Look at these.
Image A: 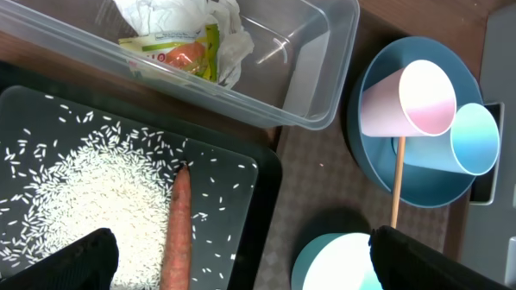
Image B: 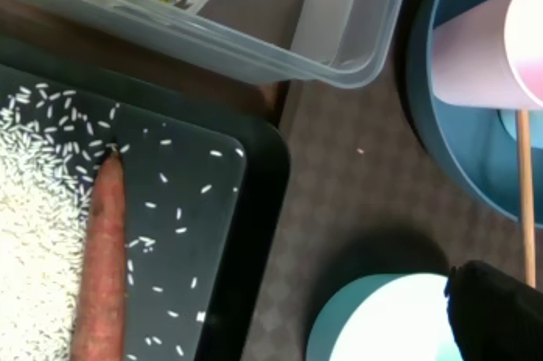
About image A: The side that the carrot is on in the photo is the left.
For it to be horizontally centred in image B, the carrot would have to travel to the right.
